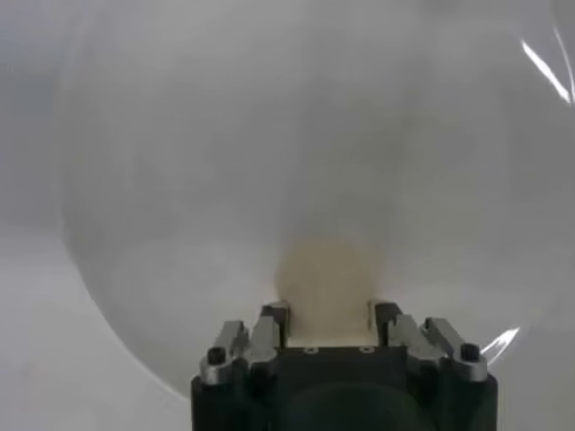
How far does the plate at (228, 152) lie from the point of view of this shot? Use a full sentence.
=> From the lens, the plate at (228, 152) is about 9.0 inches away.
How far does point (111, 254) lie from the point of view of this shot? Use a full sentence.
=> From the lens, point (111, 254) is about 9.0 inches away.
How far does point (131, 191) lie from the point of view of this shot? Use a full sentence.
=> From the lens, point (131, 191) is about 8.8 inches away.
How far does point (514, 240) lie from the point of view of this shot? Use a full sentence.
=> From the lens, point (514, 240) is about 10.0 inches away.
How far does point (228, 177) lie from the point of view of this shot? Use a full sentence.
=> From the lens, point (228, 177) is about 9.0 inches away.
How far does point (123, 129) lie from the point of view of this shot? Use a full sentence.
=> From the lens, point (123, 129) is about 8.6 inches away.
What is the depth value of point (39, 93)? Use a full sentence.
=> The distance between the lens and point (39, 93) is 8.6 inches.
